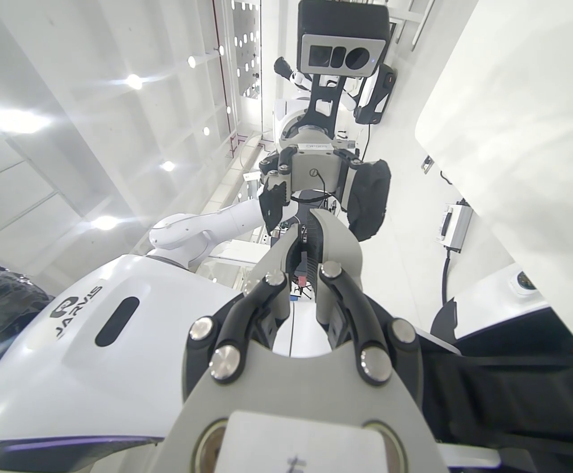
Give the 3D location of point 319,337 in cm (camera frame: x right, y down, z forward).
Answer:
(2.7, 19.1, 32.8)

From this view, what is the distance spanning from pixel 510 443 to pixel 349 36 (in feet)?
2.638

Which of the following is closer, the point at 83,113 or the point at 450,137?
the point at 450,137

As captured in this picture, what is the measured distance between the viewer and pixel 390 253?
6.181 ft

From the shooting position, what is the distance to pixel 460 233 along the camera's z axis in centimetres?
109.9

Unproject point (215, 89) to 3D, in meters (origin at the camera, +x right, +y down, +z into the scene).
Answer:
(-2.834, -4.202, 6.368)

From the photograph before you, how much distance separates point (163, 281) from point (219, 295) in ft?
0.329

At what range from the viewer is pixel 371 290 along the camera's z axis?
2.140 m

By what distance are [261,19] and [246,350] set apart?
27.706 feet

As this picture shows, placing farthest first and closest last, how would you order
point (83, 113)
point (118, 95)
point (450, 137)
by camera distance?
point (118, 95), point (83, 113), point (450, 137)

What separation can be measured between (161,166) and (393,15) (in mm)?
5461

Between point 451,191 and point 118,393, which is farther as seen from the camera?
point 451,191

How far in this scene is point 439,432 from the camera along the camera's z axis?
0.479 m

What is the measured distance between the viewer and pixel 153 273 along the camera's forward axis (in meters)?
0.364

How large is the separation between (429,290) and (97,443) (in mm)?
1543

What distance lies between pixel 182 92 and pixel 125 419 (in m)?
6.851

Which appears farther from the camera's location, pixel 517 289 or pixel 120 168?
pixel 120 168

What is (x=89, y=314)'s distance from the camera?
28.8 centimetres

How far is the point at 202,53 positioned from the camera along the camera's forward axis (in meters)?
5.648

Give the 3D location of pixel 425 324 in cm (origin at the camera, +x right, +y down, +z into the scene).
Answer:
(79.8, 67.9, 131.0)

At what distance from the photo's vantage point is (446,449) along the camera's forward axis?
0.346 m

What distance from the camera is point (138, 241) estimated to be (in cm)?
481.8

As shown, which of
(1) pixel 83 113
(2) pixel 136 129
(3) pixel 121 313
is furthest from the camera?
(2) pixel 136 129
